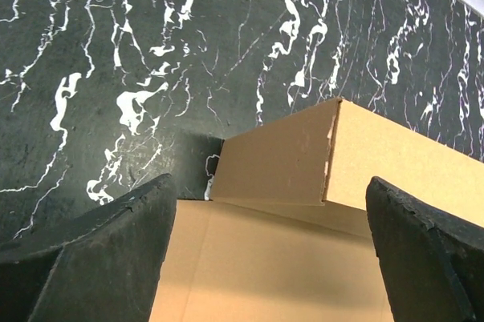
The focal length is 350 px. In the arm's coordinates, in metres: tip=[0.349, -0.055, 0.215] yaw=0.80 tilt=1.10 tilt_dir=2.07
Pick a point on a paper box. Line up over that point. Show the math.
Paper box: pixel (270, 263)
Spot straight below the gripper: (165, 181)
Gap right in the image ≈ 0.111 m
Gap up in the image ≈ -0.084 m
Image right, in the arm's axes = (cos(yaw), sin(yaw)) = (cos(0.80), sin(0.80)) = (0.697, 0.717)
Image up, in the arm's axes = (-sin(yaw), cos(yaw)) = (-0.717, 0.697)
Move = gap right * image right + gap up * image up = 0.111 * (0.697, 0.717) + (-0.084) * (-0.717, 0.697) = (0.138, 0.021) m
Target = tip + move = (0.349, -0.055) + (0.138, 0.021) = (0.487, -0.034) m
Distance to move = sqrt(0.138^2 + 0.021^2) = 0.140 m
Lined up to begin with (within 0.02 m)? 0.140 >= 0.02, so no
